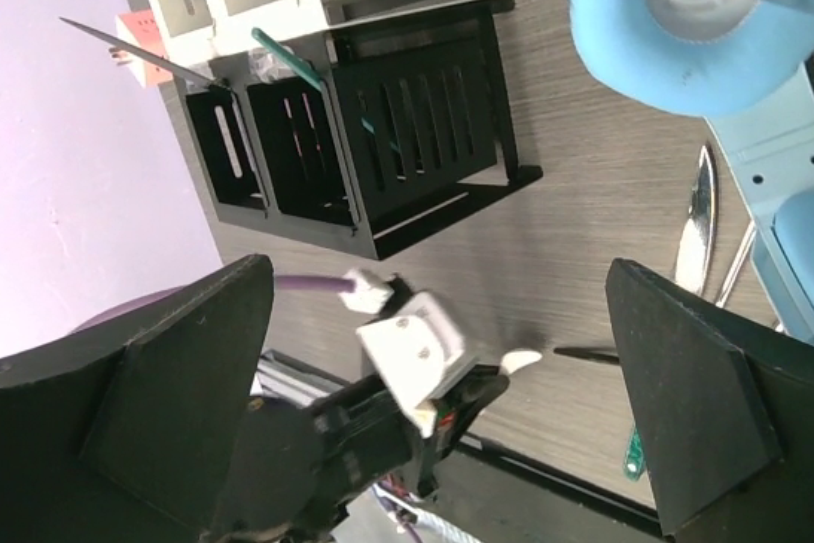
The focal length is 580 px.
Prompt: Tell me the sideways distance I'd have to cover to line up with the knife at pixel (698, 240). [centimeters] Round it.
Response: right: 13

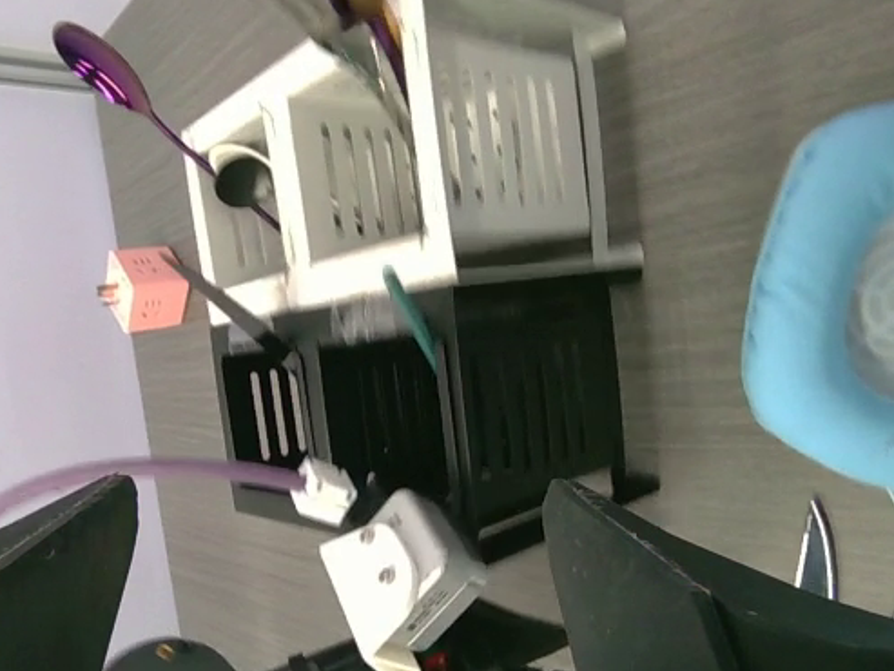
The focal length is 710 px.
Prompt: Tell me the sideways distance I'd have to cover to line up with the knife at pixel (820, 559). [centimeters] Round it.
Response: right: 20

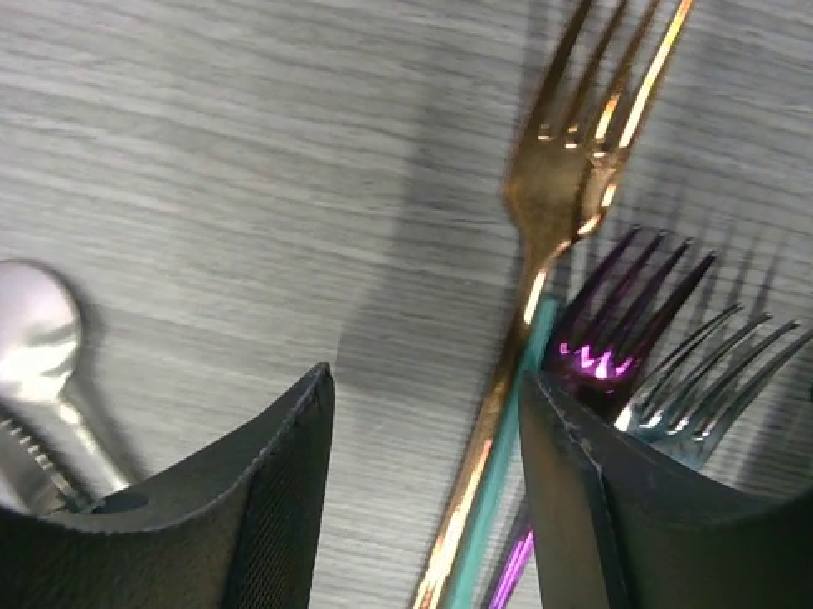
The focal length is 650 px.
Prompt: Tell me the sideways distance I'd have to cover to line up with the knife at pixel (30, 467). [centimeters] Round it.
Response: left: 10

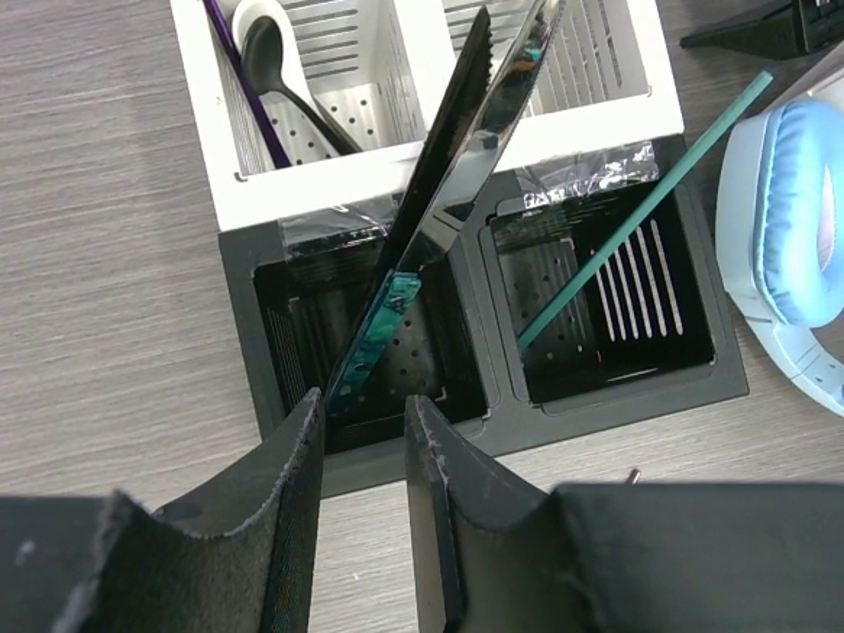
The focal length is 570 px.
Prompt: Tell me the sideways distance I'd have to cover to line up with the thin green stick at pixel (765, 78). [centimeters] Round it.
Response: right: 13

